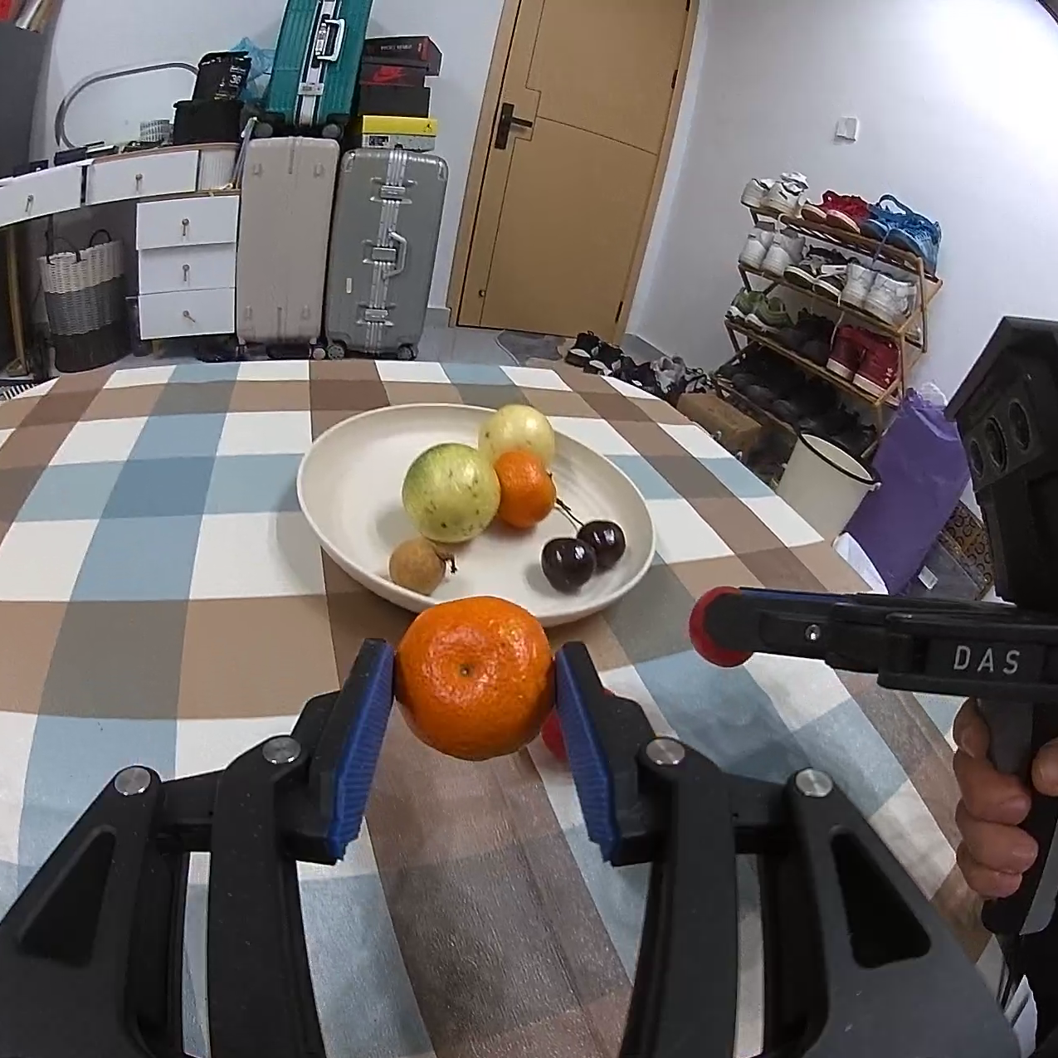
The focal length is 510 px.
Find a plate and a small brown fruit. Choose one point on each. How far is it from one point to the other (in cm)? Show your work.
Plate: at (352, 474), depth ~ 34.2 cm
Small brown fruit: at (416, 567), depth ~ 25.7 cm
Difference across the image ~ 7.8 cm
Depth difference = 34.2 - 25.7 = 8.5 cm
Distance = sqrt(difference across the image**2 + depth difference**2) = sqrt(7.8**2 + 8.5**2) = 11.5 cm
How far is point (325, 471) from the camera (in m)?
0.32
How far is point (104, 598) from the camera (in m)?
0.22
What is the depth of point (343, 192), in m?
1.58
